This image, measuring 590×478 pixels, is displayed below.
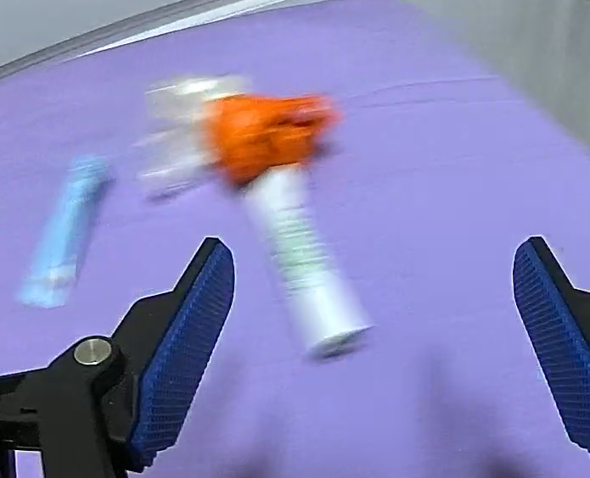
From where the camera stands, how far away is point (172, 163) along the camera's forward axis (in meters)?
0.262

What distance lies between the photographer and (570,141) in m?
0.259

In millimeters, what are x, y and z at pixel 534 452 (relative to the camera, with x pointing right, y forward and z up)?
(77, 158, -79)

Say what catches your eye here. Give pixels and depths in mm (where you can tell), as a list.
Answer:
- light blue packet (69, 223): 246 mm
- white tube (311, 257): 211 mm
- crumpled orange wrapper (272, 125): 241 mm
- clear wrapper (183, 121)

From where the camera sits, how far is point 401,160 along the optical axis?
0.264 metres

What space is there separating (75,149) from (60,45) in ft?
1.506

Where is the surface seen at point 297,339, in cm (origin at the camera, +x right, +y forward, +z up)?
(0.0, 20.4, -4.0)

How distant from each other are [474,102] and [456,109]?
0.014 meters

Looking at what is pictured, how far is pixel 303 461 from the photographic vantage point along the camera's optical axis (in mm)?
171

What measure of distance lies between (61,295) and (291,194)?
120 mm

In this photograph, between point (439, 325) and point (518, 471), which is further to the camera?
point (439, 325)

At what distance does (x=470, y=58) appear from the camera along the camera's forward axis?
0.329 meters

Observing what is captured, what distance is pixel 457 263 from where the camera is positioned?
0.216 meters

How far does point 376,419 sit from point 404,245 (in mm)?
81

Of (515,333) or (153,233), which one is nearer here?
(515,333)

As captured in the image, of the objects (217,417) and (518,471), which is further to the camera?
(217,417)

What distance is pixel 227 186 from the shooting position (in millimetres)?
265

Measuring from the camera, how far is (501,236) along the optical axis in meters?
0.222
